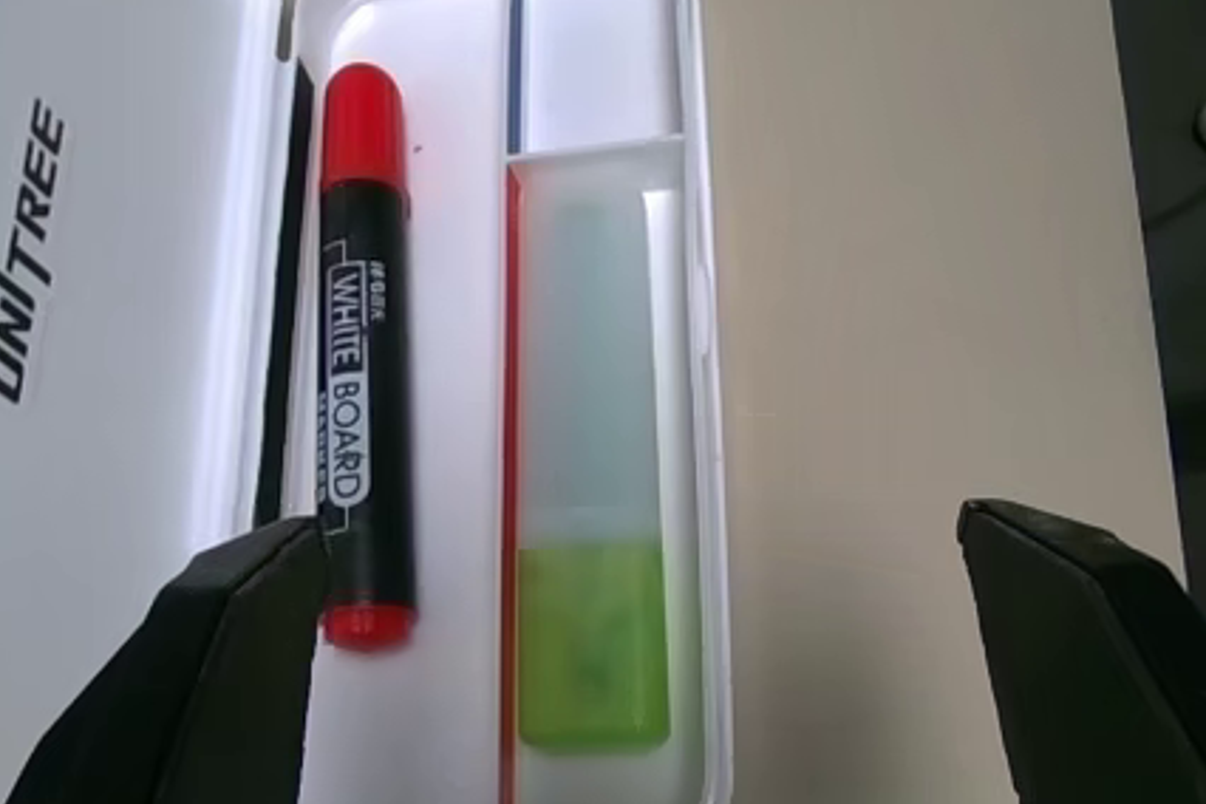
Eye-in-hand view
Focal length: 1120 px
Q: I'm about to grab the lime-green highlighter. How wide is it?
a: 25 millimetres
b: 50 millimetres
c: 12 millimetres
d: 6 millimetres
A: a
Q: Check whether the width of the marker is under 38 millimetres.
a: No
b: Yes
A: b
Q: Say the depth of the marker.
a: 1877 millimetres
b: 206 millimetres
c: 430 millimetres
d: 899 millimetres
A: b
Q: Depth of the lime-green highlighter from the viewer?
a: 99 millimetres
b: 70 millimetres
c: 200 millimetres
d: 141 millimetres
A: c
